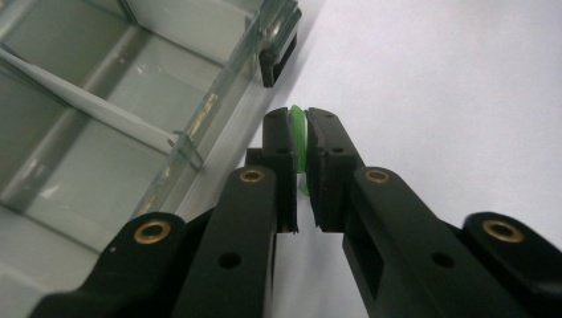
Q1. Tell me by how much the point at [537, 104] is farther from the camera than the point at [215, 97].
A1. roughly 5.6 cm

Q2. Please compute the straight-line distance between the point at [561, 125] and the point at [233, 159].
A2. roughly 16.5 cm

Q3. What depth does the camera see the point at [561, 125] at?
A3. roughly 14.6 cm

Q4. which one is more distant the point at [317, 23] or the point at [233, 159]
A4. the point at [317, 23]

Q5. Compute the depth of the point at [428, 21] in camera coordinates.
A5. roughly 15.4 cm

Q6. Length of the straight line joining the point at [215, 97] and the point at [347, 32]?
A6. roughly 9.1 cm

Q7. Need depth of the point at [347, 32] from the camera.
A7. roughly 14.7 cm

